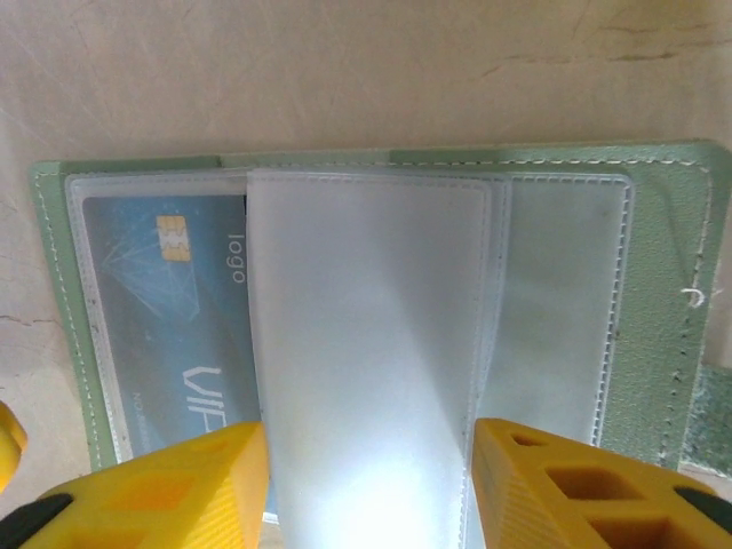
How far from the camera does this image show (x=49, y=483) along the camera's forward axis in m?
0.168

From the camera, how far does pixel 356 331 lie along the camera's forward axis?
0.295 ft

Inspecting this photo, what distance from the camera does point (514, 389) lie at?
9.2 centimetres

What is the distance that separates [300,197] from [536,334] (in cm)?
5.3

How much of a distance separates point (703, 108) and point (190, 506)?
10.4cm

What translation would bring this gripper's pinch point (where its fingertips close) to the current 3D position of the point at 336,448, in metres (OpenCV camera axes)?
(-0.007, 0.003, 0.006)

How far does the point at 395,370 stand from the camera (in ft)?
0.298

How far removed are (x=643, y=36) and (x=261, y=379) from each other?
10.0cm

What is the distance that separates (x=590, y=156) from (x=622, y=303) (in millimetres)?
28

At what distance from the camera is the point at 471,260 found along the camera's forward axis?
0.084 meters

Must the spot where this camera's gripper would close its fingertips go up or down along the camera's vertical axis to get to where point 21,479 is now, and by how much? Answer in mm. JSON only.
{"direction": "down", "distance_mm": 44}

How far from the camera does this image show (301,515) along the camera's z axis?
0.107 meters

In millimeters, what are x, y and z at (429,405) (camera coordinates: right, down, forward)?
(14, 27, 92)

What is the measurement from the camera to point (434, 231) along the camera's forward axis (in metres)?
0.083

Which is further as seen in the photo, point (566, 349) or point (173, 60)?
point (173, 60)

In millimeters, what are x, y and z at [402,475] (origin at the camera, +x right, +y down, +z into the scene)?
(9, 44, 98)

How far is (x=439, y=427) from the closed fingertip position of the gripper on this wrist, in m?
0.015

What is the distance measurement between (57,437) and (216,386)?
0.090 meters

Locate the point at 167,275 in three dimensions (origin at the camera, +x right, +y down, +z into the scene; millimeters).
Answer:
(-48, 0, 110)

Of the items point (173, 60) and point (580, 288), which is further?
point (173, 60)

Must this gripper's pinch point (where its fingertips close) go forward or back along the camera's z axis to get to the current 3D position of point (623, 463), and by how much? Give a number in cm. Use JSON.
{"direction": "back", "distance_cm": 2.3}

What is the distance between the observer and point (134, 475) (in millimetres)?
70

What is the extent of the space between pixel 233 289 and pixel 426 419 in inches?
2.05

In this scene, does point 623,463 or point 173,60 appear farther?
point 173,60

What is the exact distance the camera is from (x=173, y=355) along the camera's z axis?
0.117m
